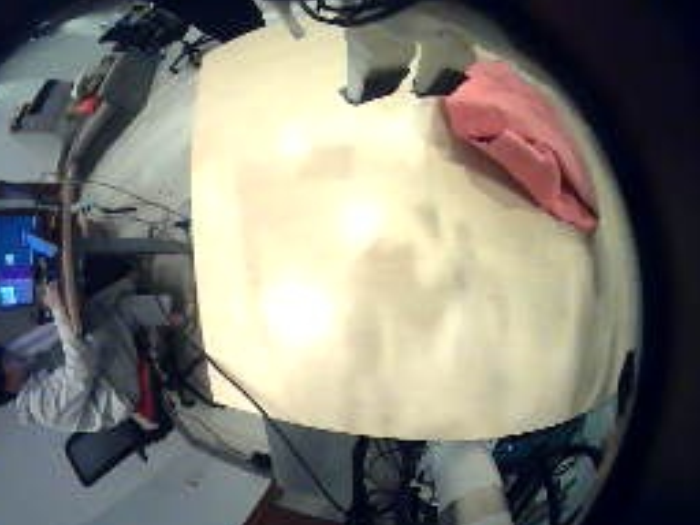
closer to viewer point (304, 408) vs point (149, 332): Point (304, 408)
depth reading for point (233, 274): 25.3 centimetres
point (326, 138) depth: 25.0 centimetres
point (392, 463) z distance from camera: 32.6 centimetres
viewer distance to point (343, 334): 23.5 centimetres
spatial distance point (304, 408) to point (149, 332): 168.9 centimetres
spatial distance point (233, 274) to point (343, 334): 17.0 centimetres
